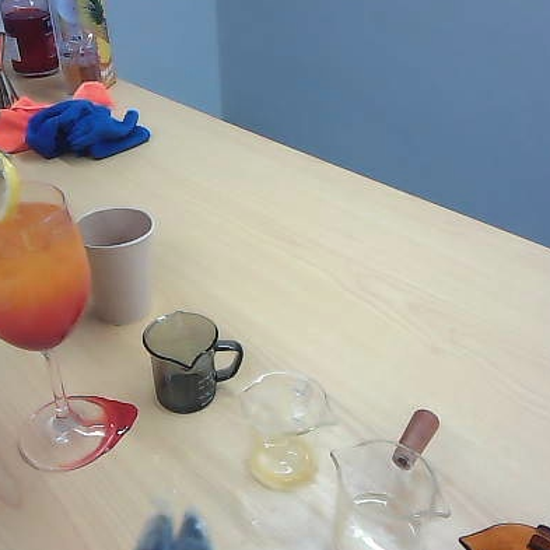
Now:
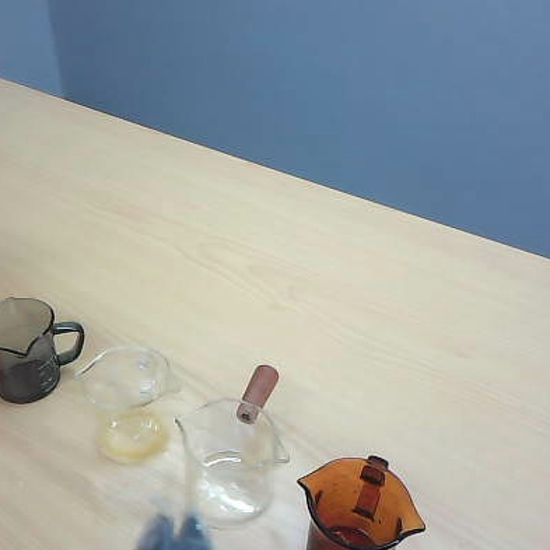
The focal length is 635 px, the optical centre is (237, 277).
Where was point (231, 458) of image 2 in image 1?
[378, 500]
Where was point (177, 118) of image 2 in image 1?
[331, 145]
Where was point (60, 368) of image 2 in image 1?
[217, 384]
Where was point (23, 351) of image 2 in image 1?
[188, 364]
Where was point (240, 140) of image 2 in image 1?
[394, 170]
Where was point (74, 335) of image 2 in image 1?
[233, 354]
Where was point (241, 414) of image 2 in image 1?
[397, 459]
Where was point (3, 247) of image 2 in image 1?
[170, 261]
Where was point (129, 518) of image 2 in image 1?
[275, 544]
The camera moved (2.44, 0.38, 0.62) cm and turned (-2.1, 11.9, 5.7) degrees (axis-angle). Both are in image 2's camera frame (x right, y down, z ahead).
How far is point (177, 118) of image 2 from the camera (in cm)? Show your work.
Same point in image 1: (331, 145)
Lens distortion: small
Corrected for the turn = (331, 145) rotated by (2.1, -11.9, -5.7) degrees = (184, 119)
Parallax in x = 184 − 177 = 7 px, too small to triangulate
Depth by eye ≈ 220.5 cm
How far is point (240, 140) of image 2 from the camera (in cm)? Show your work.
Same point in image 1: (394, 170)
Lens distortion: small
Corrected for the turn = (394, 170) rotated by (2.1, -11.9, -5.7) degrees = (248, 141)
Parallax in x = 248 − 240 = 8 px, too small to triangulate
Depth by eye ≈ 207.2 cm
